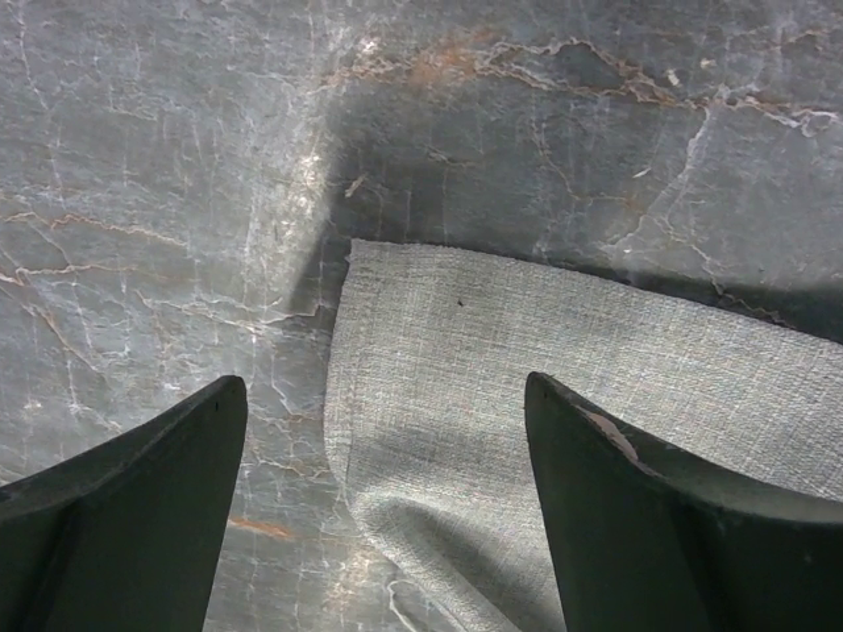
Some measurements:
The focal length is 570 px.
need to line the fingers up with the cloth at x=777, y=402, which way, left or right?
right
